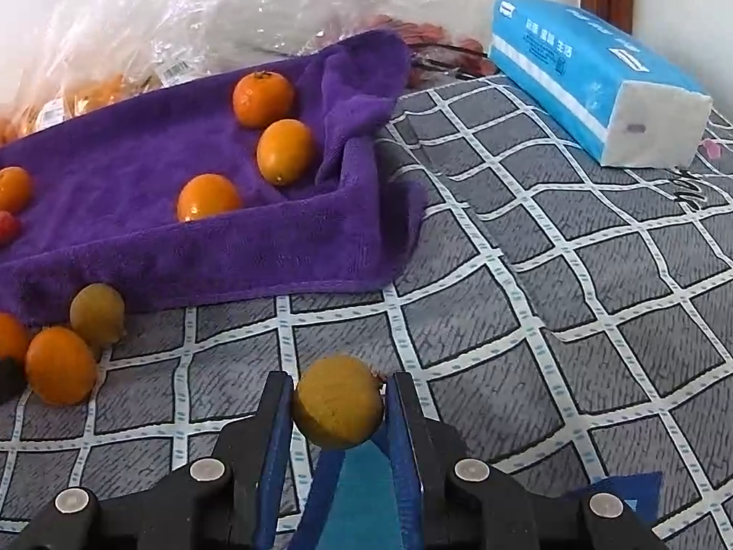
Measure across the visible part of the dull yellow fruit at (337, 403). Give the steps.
True size ≈ 2.5 cm
Endpoints: (337, 354), (337, 449)
Size in the image = 449 - 354 = 95 px
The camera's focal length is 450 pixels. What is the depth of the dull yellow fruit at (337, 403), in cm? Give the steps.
Depth = focal length × true size / size in the image = 450 × 2.5 / 95 = 11.8 cm
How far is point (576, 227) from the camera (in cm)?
17.4
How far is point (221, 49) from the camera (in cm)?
33.7
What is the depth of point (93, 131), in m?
0.325
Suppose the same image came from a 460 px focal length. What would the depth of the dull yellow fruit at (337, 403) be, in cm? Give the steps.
Depth = focal length × true size / size in the image = 460 × 2.5 / 95 = 12.1 cm
